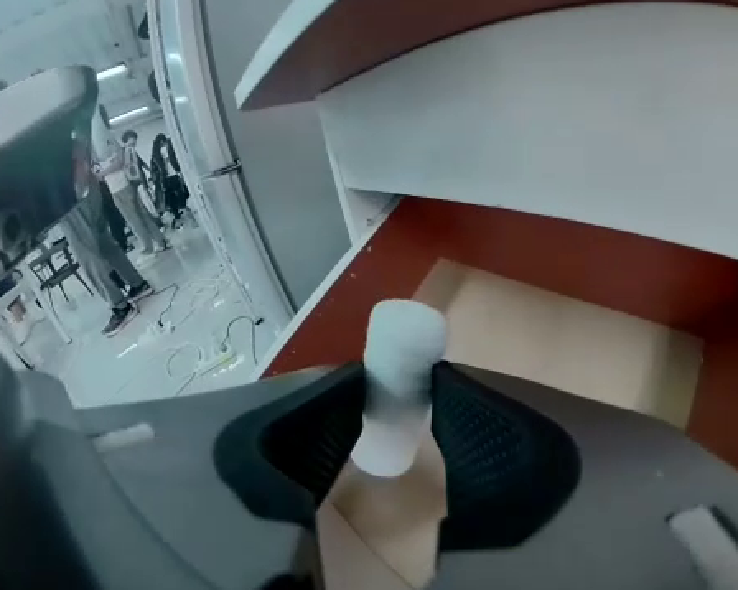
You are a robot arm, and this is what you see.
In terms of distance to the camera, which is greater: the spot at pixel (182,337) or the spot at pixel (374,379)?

The spot at pixel (182,337).

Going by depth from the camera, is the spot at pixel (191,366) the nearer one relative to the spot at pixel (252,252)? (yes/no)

No.

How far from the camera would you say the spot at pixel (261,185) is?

47 cm.

